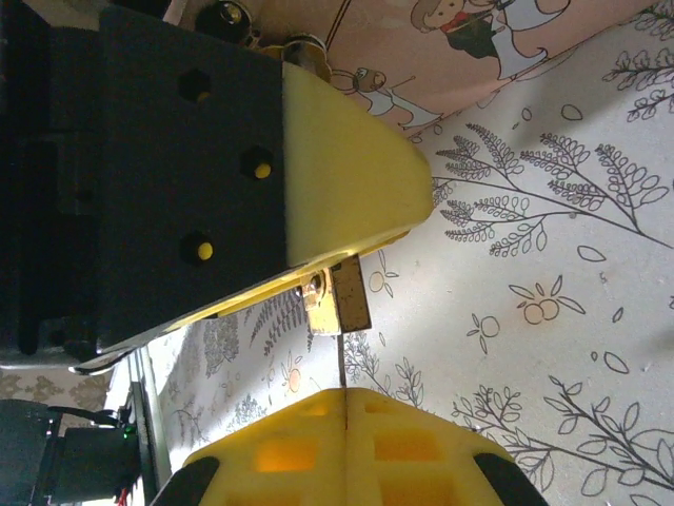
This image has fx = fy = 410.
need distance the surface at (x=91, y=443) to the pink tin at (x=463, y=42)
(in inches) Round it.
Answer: 17 inches
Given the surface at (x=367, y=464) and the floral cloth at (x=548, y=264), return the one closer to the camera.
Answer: the surface at (x=367, y=464)
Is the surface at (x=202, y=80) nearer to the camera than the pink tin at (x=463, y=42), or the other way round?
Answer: the surface at (x=202, y=80)
